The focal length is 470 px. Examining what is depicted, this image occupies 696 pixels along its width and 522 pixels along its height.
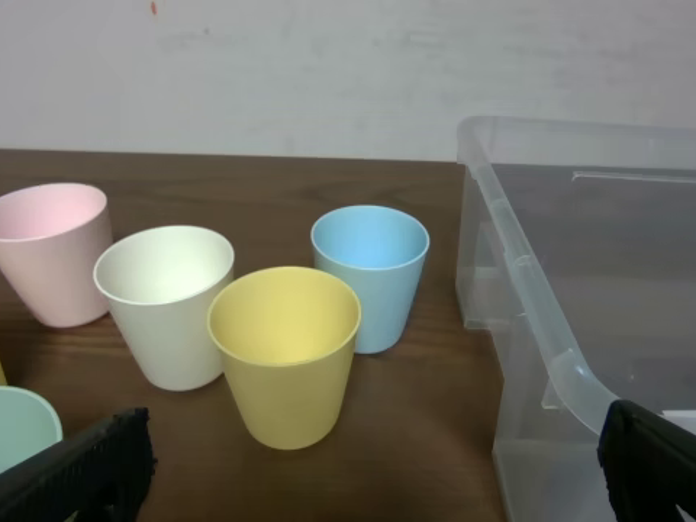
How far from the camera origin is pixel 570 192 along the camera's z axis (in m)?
0.362

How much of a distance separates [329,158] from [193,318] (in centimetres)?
38.6

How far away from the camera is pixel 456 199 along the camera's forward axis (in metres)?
0.528

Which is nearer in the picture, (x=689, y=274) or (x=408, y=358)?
(x=408, y=358)

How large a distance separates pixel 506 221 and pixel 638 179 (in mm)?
212

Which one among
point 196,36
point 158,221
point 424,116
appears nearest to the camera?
point 158,221

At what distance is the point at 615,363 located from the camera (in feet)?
1.075

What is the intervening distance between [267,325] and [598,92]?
1.660ft

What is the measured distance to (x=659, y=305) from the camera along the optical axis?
37.6cm

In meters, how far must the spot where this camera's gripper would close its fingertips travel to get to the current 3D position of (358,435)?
0.197

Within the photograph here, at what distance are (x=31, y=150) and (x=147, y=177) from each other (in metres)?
0.181

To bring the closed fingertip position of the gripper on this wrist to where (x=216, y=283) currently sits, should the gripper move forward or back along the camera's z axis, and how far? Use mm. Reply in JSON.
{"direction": "forward", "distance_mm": 164}

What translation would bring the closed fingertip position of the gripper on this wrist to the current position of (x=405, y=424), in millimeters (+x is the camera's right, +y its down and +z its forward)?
(32, 66, 191)

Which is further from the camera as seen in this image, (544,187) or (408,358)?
(544,187)

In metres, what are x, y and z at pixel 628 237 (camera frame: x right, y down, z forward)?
(0.236, -0.020, 0.385)

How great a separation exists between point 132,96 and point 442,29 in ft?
1.206

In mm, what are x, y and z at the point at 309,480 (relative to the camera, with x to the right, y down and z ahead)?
(-21, 120, 256)

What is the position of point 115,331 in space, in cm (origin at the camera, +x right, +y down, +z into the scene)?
(-16.8, 5.1, 34.6)

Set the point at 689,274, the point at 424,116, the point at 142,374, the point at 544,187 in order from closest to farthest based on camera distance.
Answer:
the point at 142,374 < the point at 544,187 < the point at 689,274 < the point at 424,116

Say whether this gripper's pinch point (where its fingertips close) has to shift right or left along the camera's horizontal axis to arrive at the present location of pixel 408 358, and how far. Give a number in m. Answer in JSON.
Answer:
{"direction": "right", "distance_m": 0.040}

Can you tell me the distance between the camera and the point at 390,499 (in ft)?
0.813

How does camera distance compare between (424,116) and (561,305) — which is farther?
(424,116)

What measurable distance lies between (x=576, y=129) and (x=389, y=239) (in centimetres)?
15.9

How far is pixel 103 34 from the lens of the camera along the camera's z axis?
1.724 ft

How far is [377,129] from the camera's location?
584mm

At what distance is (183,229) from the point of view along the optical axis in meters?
0.303

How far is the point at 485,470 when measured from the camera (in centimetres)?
26.2
